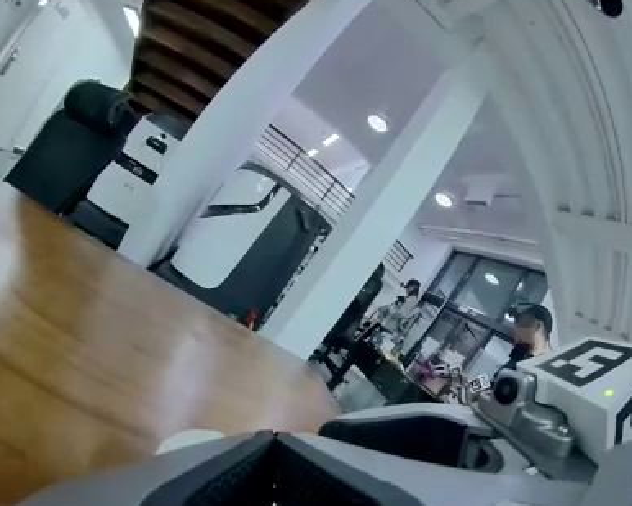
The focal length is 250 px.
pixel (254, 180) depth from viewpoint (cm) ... 147.0
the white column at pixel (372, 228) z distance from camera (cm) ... 118.4
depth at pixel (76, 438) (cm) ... 9.6
